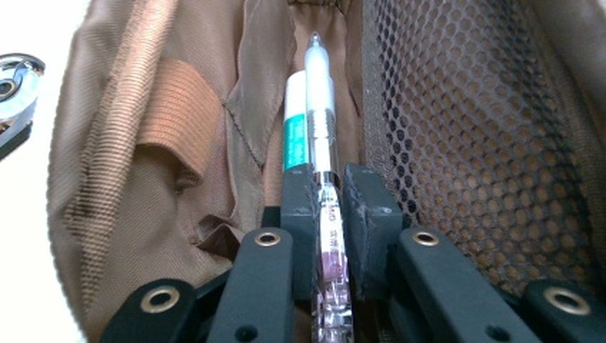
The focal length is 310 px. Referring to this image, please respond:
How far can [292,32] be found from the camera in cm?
16.5

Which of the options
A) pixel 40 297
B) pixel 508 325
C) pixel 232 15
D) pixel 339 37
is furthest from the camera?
pixel 339 37

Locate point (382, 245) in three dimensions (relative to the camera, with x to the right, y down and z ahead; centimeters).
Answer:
(1.9, 1.7, 7.4)

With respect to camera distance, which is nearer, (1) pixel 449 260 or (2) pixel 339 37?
(1) pixel 449 260

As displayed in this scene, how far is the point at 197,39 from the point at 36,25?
0.199 meters

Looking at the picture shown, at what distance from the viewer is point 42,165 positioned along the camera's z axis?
16.3cm

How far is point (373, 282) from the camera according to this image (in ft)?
0.250

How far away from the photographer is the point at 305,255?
74mm

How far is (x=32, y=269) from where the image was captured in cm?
14.2

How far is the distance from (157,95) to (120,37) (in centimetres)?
1.2

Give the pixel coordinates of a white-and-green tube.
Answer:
[295, 122]

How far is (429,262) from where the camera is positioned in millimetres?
61

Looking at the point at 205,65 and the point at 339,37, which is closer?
the point at 205,65

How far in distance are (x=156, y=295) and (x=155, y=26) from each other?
5.5cm

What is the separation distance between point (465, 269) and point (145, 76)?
7.3 centimetres

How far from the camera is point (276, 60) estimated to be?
0.458ft

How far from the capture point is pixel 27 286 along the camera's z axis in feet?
0.456

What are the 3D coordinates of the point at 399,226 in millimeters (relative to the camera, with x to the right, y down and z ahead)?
(23, 13, 73)

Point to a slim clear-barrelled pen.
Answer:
(322, 107)
